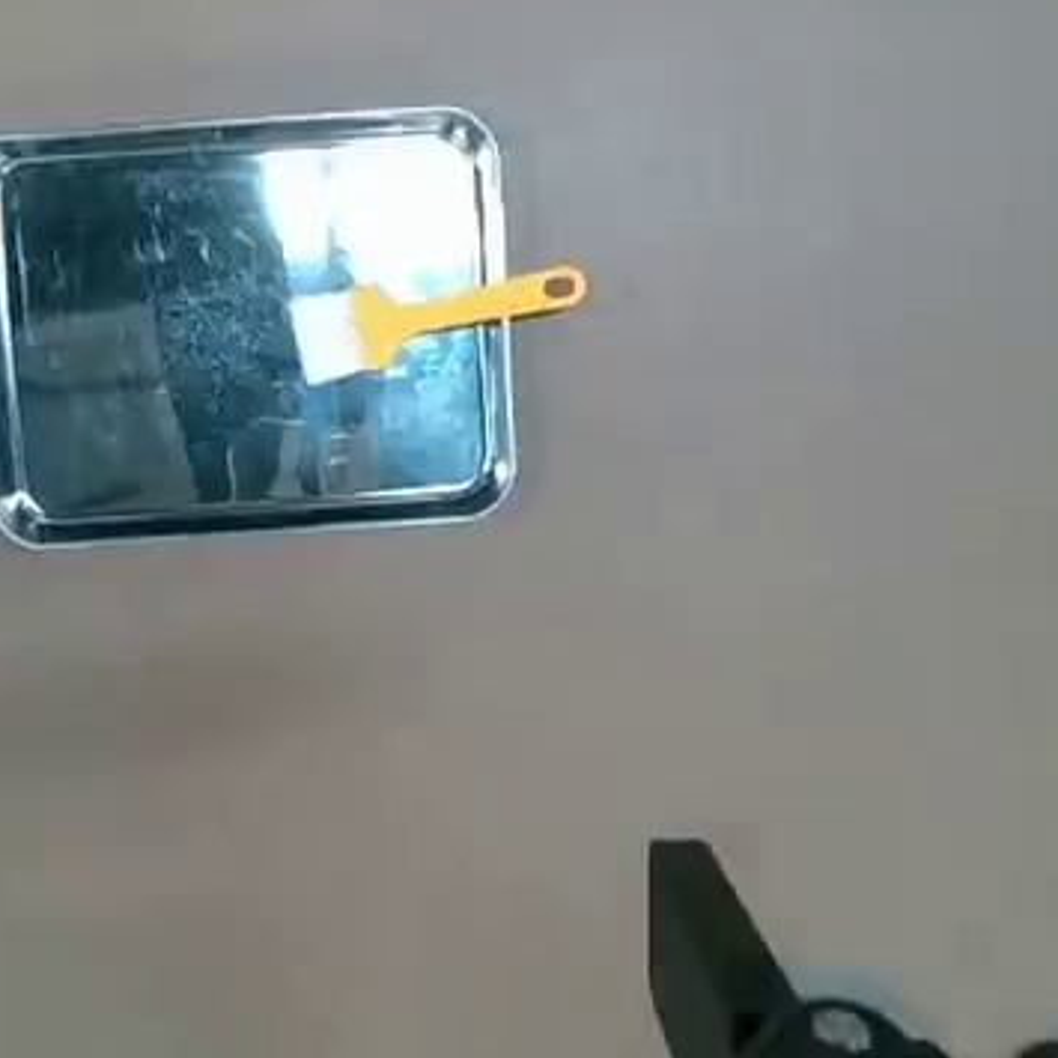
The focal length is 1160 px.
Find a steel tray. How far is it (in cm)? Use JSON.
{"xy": [236, 326], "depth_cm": 58.6}
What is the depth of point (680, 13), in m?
0.575
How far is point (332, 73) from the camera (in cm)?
57.6
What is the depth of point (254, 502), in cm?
59.6
